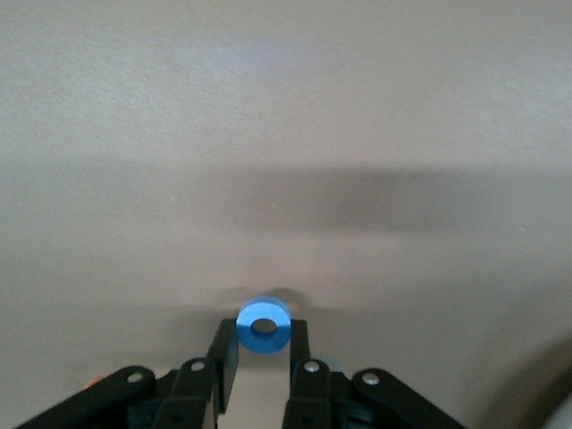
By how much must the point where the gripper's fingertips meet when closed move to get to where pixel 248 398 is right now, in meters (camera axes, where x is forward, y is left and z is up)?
(0.021, 0.010, -0.038)

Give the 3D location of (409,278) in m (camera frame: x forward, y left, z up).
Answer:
(0.171, -0.060, -0.031)

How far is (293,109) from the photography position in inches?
6.17

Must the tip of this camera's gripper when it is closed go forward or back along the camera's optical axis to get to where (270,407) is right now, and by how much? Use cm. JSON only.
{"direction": "forward", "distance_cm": 2.2}

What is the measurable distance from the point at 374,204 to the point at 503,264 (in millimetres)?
71

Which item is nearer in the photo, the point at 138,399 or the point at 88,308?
the point at 138,399

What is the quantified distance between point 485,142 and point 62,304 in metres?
0.223

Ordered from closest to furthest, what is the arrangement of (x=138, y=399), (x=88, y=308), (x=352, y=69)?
(x=138, y=399), (x=352, y=69), (x=88, y=308)

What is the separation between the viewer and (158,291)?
0.175 m

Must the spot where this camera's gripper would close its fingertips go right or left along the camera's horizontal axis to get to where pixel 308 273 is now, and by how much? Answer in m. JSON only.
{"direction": "right", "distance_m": 0.021}

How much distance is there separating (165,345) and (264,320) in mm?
58

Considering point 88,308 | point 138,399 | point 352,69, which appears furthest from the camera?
point 88,308

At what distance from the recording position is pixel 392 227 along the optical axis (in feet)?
0.544

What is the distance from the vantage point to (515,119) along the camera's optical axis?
15.5 cm

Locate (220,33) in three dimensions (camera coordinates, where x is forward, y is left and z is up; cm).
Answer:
(15.2, 3.0, 8.0)

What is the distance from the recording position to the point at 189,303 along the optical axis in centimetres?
17.5

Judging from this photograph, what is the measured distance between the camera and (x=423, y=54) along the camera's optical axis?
0.496ft

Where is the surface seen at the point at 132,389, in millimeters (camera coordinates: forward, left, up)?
(104, 47, -53)

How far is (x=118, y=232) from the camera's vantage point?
16.9 centimetres

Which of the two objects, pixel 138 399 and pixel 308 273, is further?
pixel 308 273

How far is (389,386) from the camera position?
0.106 m

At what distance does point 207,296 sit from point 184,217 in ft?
0.136

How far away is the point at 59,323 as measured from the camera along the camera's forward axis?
0.588 ft

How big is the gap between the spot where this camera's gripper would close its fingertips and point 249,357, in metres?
0.024

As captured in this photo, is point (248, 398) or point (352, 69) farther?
point (248, 398)

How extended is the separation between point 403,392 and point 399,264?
0.246 ft

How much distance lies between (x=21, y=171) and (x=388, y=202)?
0.578 feet
